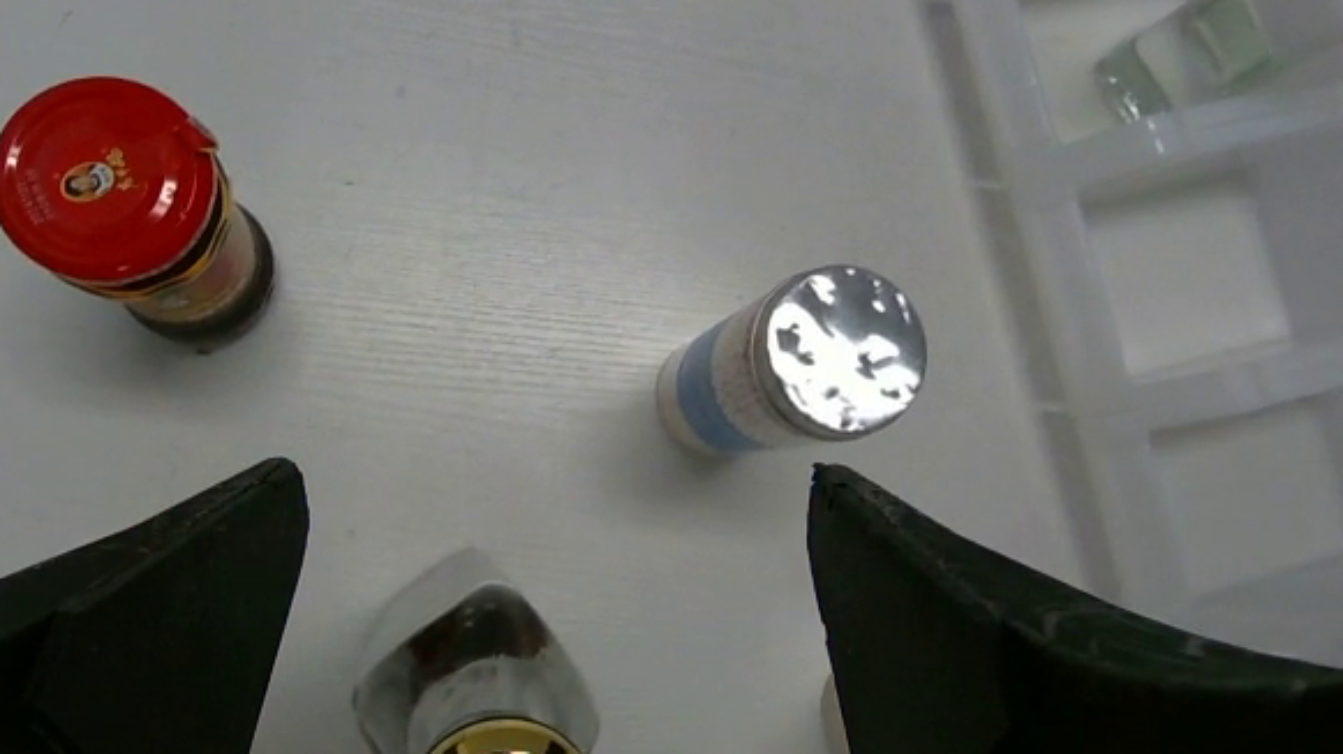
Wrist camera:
For my lab report, what is the width of the red-capped brown jar at pixel 107,183? A rough figure will do. 6 cm.
Roughly how far is the white silver-lidded cylinder at pixel 821,359 from the red-capped brown jar at pixel 107,183 in the actual scene? A rough figure will do. 23 cm.
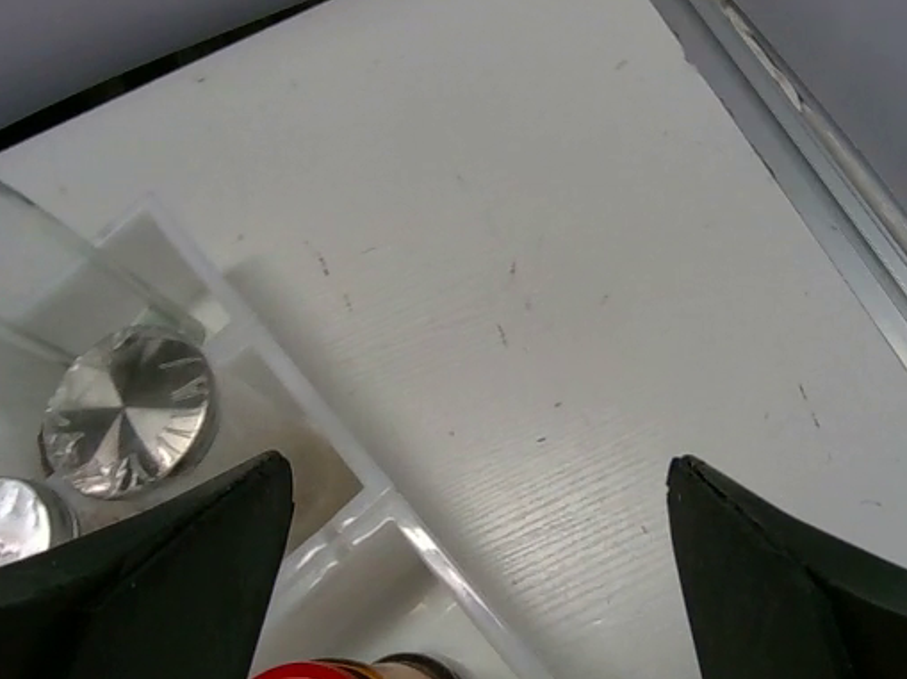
For my lab report, what is the width of the silver lid at pixel 129,417? A rough figure will do. 7 cm.
